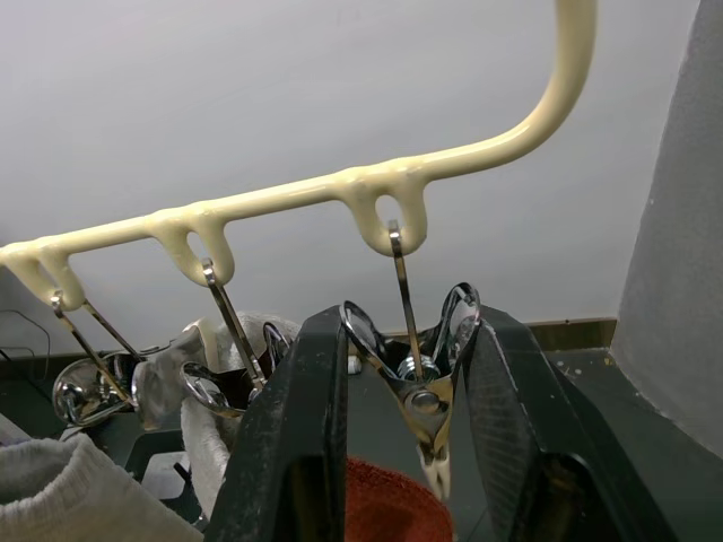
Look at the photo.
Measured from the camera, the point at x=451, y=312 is 9.7 centimetres away.
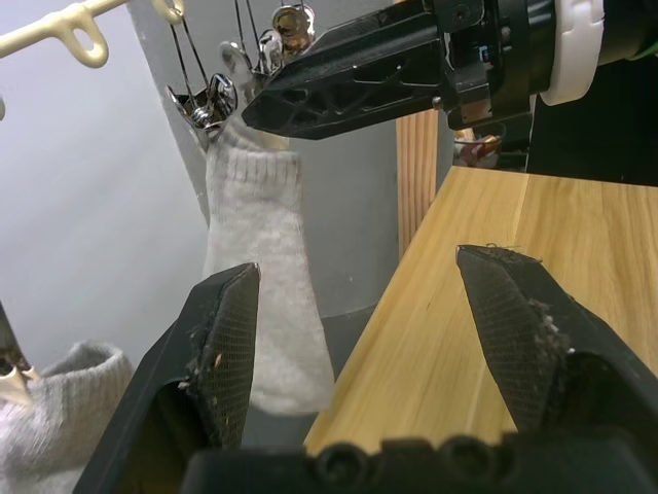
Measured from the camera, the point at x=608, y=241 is 38.6 centimetres away.
